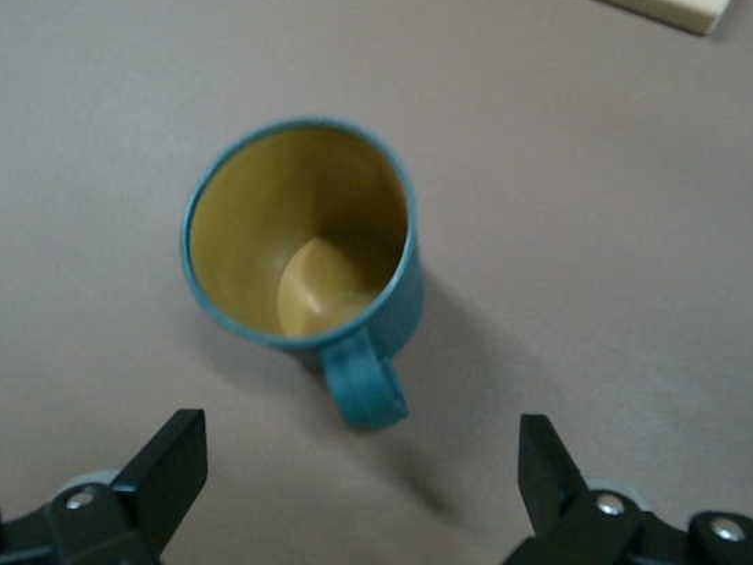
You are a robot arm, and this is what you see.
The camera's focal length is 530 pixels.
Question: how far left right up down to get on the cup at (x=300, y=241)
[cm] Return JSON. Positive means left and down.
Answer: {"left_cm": 3.6, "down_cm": -5.4}

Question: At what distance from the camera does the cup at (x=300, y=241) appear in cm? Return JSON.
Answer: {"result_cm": 25.6}

